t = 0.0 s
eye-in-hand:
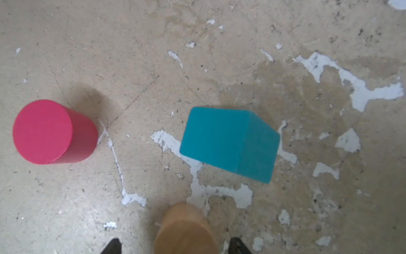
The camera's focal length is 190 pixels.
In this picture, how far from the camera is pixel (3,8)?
11.8cm
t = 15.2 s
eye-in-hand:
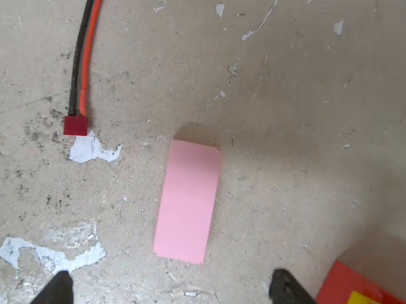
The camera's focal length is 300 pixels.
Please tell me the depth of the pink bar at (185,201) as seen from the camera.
16.8cm
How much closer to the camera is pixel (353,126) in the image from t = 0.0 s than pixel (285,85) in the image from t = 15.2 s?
4.7cm
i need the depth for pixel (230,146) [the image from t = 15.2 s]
18.4cm
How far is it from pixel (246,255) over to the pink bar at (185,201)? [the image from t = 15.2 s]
5.1cm
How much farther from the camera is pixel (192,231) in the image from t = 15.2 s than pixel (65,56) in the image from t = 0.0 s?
5.0cm
